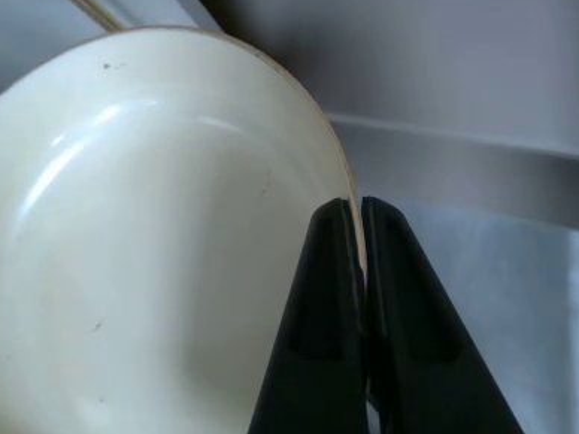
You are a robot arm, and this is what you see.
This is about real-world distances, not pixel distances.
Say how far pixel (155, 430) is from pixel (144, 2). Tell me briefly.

approx 29.5 centimeters

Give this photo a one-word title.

Grasp

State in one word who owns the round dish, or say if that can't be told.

Unknown

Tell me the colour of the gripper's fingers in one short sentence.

The gripper's fingers are black.

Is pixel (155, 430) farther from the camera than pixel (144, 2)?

No

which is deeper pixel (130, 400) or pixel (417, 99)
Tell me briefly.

Pixel (417, 99) is deeper.

